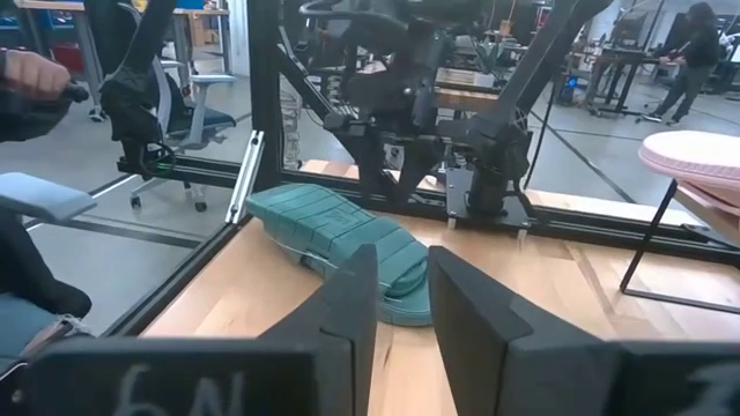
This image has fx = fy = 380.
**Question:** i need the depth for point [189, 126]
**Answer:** 2.11 meters

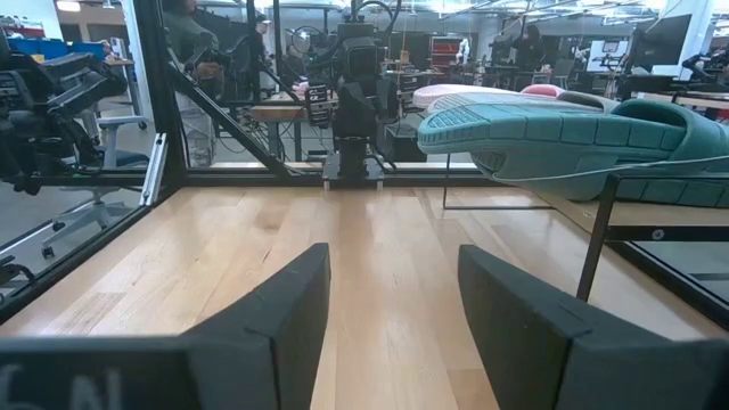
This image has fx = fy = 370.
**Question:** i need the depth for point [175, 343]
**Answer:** 0.03 meters

